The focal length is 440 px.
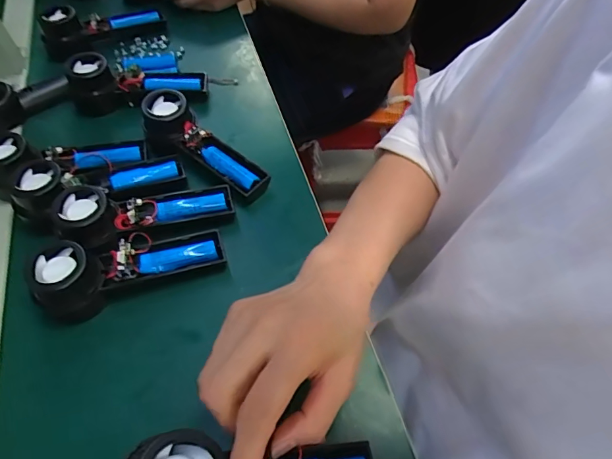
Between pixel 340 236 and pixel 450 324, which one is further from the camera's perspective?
pixel 340 236

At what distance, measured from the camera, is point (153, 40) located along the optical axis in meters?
0.616

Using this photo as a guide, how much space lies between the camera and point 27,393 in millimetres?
352

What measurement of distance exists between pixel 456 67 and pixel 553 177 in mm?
164

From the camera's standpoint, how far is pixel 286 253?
419mm

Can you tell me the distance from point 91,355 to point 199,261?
0.117 m

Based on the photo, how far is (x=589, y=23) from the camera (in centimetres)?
23.9

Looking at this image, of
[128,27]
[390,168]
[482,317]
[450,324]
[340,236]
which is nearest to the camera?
[482,317]

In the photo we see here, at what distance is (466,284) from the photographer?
28.5 centimetres

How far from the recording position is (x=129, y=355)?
1.195 ft

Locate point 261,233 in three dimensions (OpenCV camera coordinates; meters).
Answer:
(-0.044, 0.004, 0.435)

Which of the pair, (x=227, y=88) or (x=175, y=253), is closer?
(x=175, y=253)

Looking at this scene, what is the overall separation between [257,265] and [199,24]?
0.421 meters

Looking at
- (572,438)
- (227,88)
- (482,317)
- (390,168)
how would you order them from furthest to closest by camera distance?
(227,88)
(390,168)
(482,317)
(572,438)

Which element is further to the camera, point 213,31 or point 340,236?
point 213,31

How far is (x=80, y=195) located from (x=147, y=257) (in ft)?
0.287

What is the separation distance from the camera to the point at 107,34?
0.610 m

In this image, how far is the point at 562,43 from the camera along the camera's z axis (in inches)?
10.11

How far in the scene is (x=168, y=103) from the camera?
1.569 ft

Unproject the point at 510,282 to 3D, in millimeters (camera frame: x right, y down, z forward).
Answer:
(117, 30, 255)

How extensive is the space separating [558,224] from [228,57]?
490mm

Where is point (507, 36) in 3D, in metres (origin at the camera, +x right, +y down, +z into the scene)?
(0.140, -0.134, 0.307)

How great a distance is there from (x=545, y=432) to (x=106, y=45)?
0.659m
